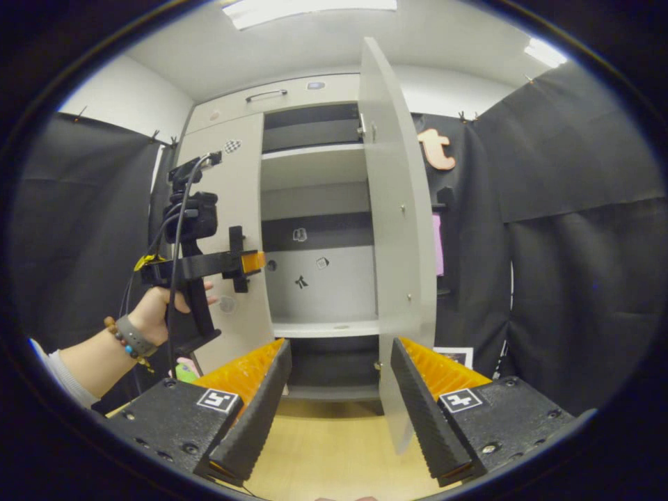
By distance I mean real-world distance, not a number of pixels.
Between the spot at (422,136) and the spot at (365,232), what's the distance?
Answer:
About 73.5cm, straight-line.
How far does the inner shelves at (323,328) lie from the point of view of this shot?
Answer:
It's roughly 47.5cm from the lens.
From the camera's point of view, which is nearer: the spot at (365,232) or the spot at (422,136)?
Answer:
The nearer one is the spot at (365,232).
